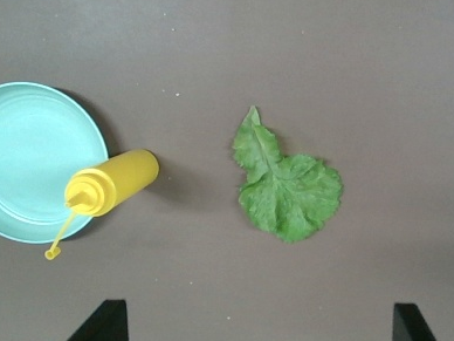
### Horizontally in the camera view, the space between the yellow mustard bottle at (97, 188) and the green lettuce leaf at (289, 196) lies on which side of the green lettuce leaf at (289, 196), right or left?
left

### If the gripper shifted slightly left, as seen from its camera, would its distance to the yellow mustard bottle at (97, 188) become smaller or larger?
smaller

